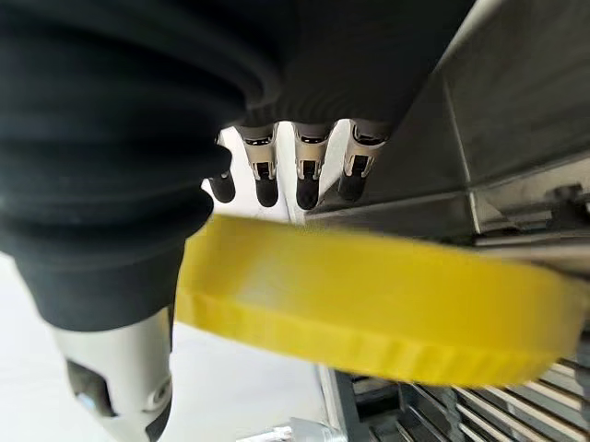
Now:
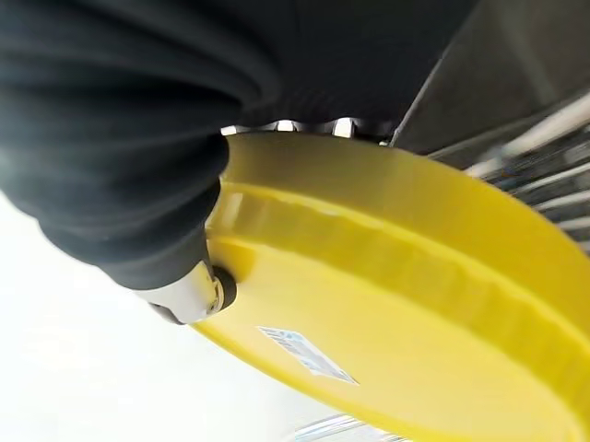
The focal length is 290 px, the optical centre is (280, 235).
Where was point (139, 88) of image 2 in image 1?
on the gripper
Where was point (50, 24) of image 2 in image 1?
on the gripper
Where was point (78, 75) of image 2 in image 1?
on the gripper
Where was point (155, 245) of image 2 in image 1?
on the gripper
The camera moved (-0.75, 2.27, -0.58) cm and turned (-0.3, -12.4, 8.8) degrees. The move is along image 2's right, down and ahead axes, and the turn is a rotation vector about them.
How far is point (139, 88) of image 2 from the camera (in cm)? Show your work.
In image 1: it moves with the camera, so can't triangulate
Depth by eye ≈ 4.6 cm
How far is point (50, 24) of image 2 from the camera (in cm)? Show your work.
In image 1: it moves with the camera, so can't triangulate
Depth by eye ≈ 3.3 cm
